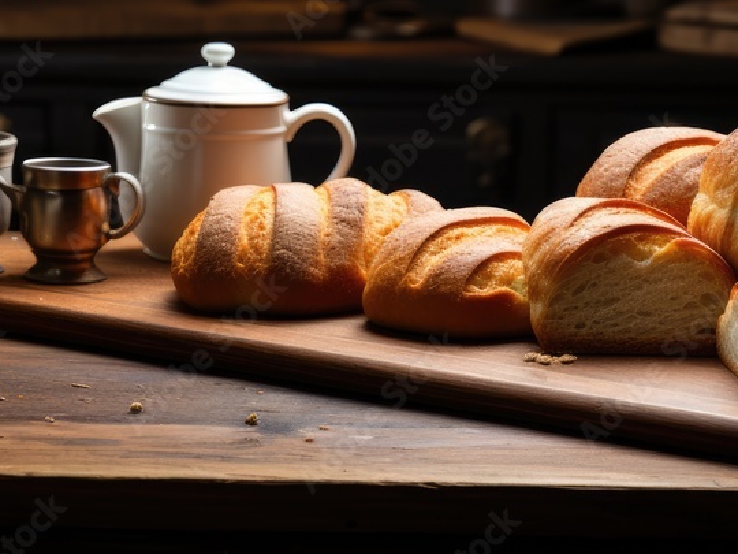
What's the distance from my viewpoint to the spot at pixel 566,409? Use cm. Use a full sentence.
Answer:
The spot at pixel 566,409 lies at roughly 145.8 cm from the camera.
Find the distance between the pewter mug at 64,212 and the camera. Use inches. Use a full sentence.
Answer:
The estimated depth of the pewter mug at 64,212 from the camera is 66.7 in.
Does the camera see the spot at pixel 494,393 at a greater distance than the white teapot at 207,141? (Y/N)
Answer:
N
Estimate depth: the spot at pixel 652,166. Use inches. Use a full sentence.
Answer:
The camera is separated from the spot at pixel 652,166 by 66.3 in.
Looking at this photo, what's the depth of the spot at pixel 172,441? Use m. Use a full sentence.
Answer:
The spot at pixel 172,441 is at a depth of 1.437 m.
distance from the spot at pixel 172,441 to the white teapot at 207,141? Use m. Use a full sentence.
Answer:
A straight line from the spot at pixel 172,441 to the white teapot at 207,141 would be 0.386 m long.
